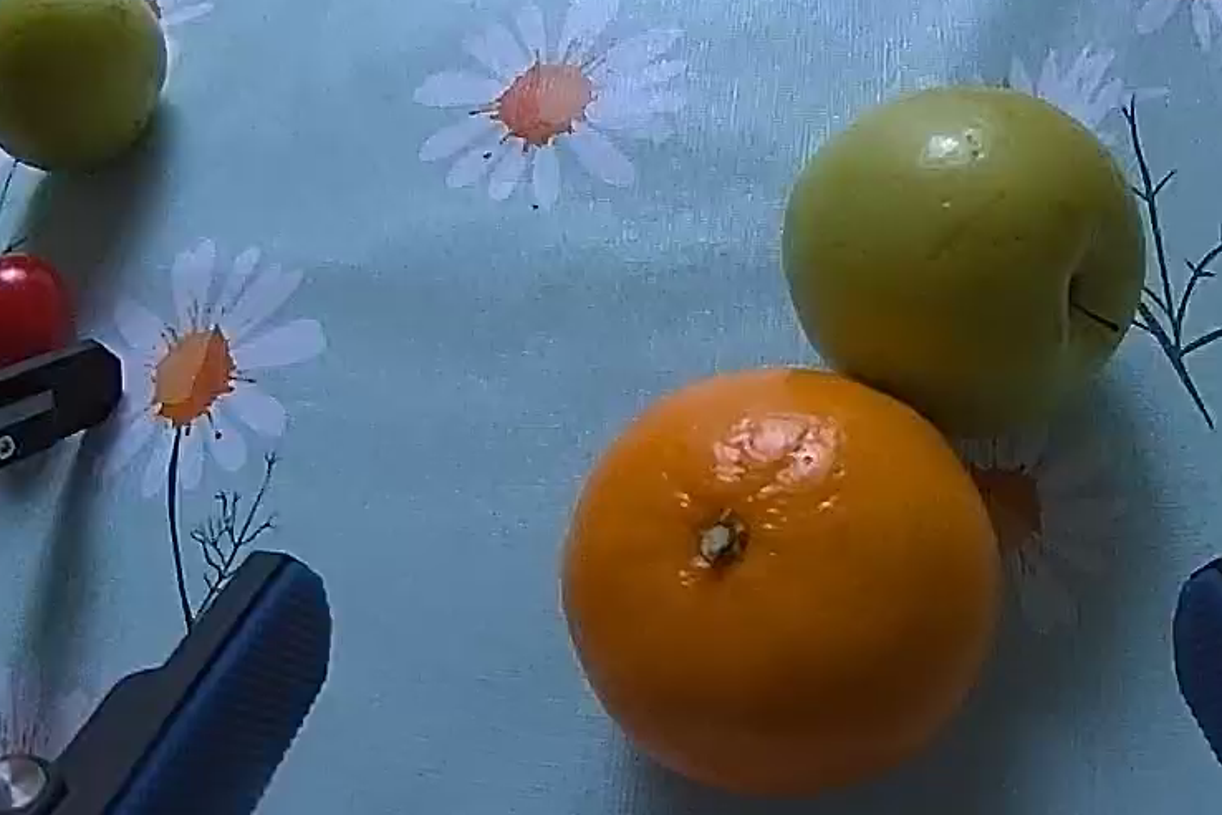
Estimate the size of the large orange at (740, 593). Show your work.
Real size ≈ 5.5 cm
Opposite edges: (576, 648), (986, 511)
Apparent size = √((986 − 576)² + (648 − 511)²) = 432 px
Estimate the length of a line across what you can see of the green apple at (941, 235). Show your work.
Real size ≈ 5.4 cm
Opposite edges: (810, 161), (1122, 337)
Apparent size = √((1122 − 810)² + (337 − 161)²) = 358 px
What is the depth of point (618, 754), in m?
0.149
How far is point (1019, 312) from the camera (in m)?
0.134
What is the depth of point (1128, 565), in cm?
15.3
